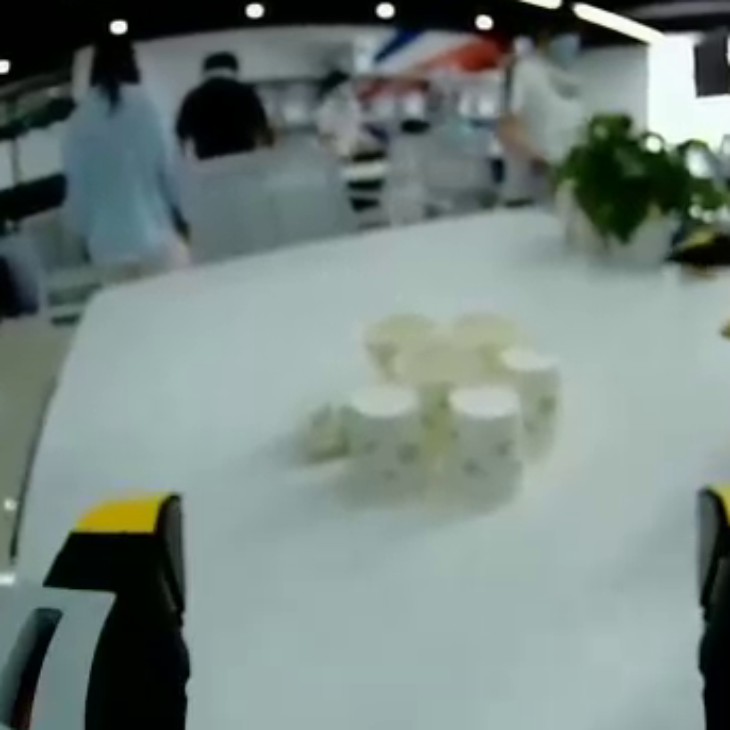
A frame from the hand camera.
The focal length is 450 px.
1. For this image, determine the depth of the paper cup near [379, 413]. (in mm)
It's about 306 millimetres away.
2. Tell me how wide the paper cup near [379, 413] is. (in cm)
The paper cup near [379, 413]: about 5.3 centimetres.
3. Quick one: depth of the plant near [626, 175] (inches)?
Depth: 29.5 inches.
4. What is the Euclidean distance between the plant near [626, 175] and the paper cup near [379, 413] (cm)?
~67.1 centimetres
